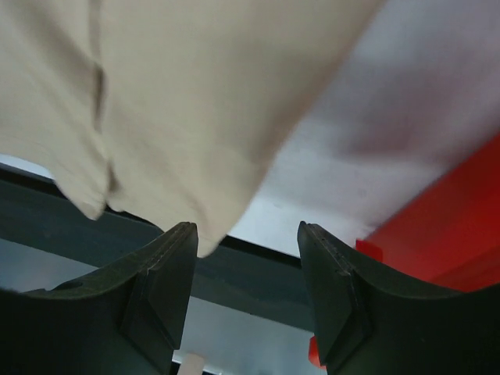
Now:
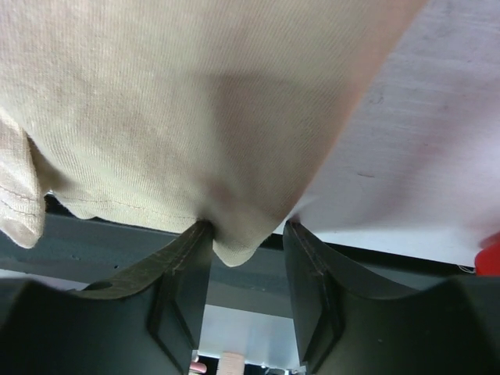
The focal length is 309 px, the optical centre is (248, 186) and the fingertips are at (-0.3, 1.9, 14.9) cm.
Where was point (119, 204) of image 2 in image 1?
[143, 203]
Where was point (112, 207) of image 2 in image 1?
[138, 205]
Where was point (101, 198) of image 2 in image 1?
[133, 198]
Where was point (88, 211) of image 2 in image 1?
[122, 207]
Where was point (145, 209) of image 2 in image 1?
[158, 208]
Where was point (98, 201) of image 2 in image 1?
[131, 200]
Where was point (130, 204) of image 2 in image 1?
[150, 203]
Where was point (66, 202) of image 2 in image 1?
[111, 200]
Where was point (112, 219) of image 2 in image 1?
[134, 214]
